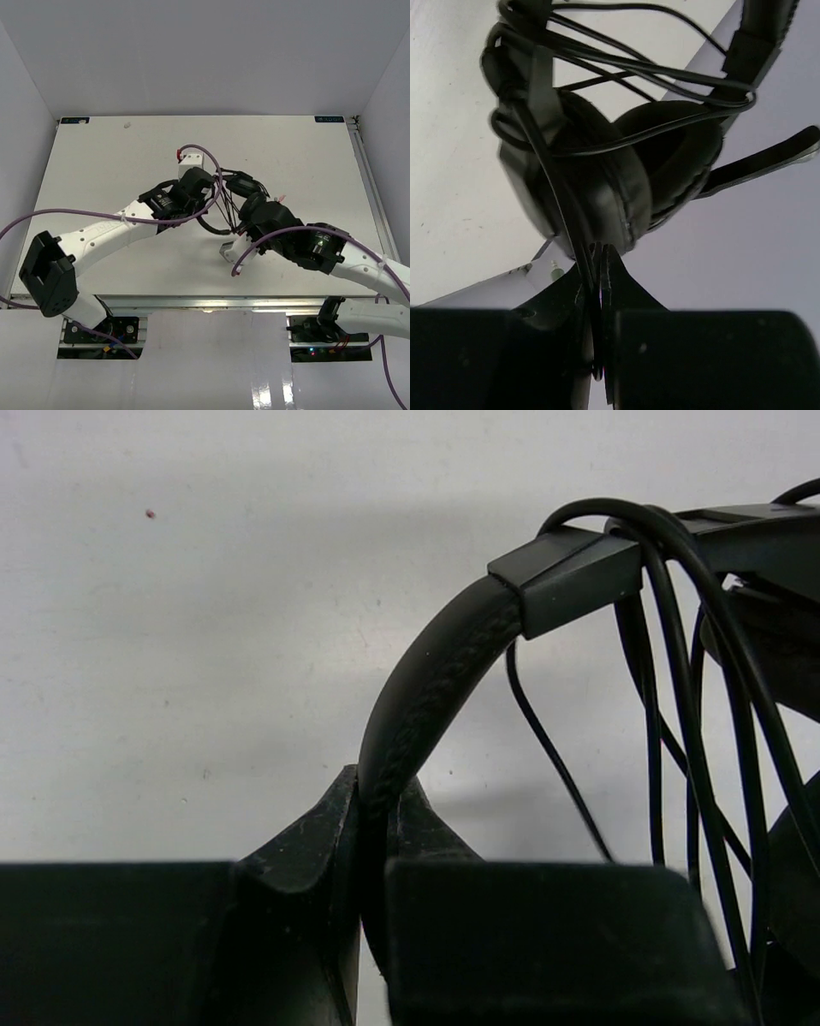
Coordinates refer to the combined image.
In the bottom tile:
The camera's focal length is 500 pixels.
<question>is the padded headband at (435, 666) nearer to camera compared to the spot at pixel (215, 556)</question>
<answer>yes</answer>
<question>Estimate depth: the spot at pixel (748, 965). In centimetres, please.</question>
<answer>around 15.2cm</answer>
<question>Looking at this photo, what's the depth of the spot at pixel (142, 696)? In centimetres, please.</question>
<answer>around 27.4cm</answer>
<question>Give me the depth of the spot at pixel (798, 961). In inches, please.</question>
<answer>around 5.8in</answer>
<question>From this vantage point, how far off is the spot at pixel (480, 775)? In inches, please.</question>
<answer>around 11.8in</answer>
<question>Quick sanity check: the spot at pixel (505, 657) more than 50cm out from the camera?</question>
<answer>no</answer>
